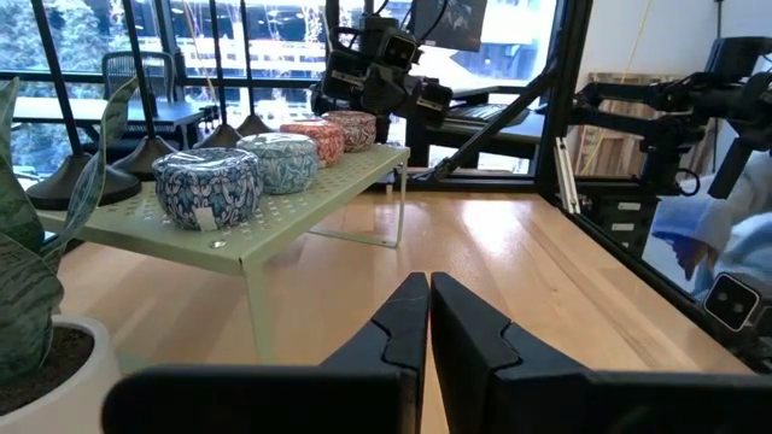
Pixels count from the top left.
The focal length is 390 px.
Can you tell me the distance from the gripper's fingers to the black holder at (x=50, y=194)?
285 mm
